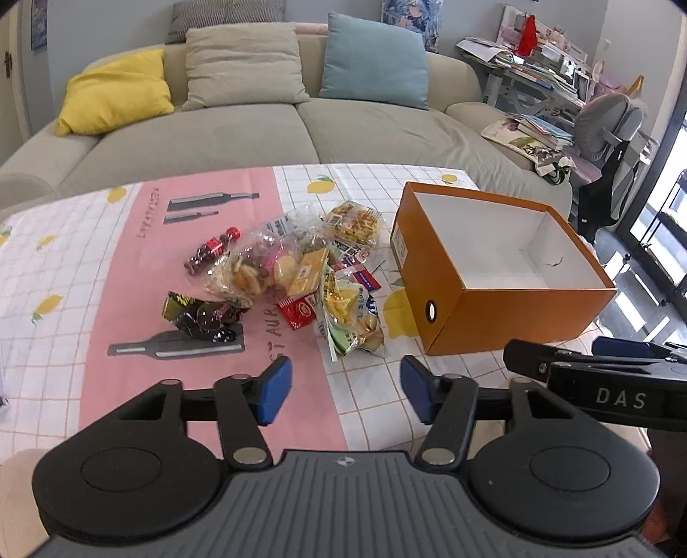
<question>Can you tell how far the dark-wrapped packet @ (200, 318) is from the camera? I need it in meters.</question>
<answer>About 0.335 meters</answer>
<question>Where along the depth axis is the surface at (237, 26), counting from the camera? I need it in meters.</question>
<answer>About 0.858 meters</answer>
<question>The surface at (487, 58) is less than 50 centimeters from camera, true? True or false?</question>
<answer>False</answer>
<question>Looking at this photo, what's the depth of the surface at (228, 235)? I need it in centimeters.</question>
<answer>About 45.8 centimeters</answer>
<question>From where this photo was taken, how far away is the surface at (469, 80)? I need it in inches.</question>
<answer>About 50.8 inches</answer>
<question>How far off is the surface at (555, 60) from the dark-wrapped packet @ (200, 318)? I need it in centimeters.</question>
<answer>About 210.6 centimeters</answer>
